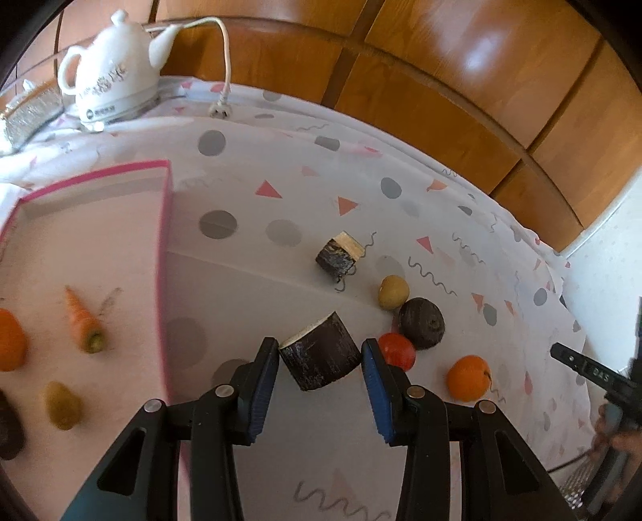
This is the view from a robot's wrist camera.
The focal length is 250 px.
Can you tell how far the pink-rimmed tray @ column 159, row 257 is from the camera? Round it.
It's about 5 inches away.
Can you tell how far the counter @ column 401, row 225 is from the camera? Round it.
It's about 10 inches away.
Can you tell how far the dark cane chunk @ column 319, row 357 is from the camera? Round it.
It's about 4 inches away.
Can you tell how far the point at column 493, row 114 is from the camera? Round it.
It's about 11 inches away.
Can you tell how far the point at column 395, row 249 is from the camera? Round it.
It's about 9 inches away.
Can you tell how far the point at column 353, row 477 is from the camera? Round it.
It's about 4 inches away.
